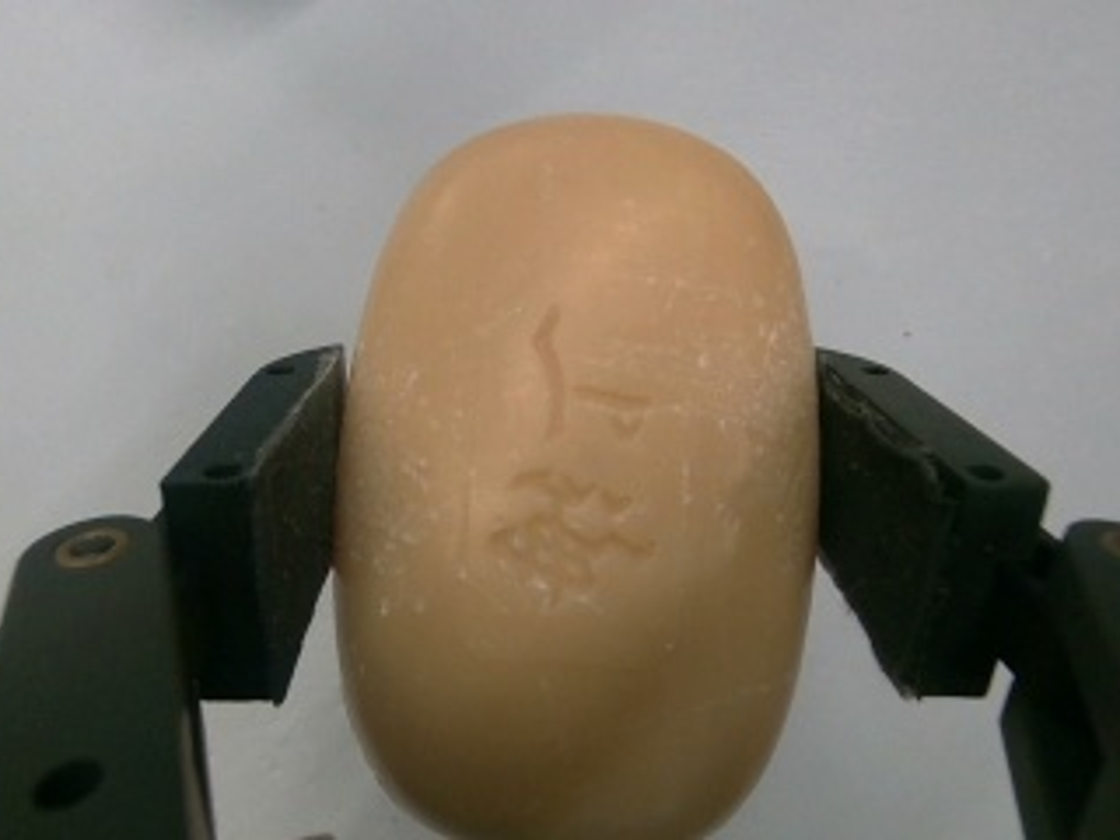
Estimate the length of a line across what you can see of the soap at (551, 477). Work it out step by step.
Actual size: about 5.9 cm
Edge pixels: (341, 477), (817, 477)
Apparent size = 817 - 341 = 476 px
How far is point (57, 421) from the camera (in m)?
0.183
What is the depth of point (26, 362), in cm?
18.6
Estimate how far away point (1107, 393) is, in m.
0.173
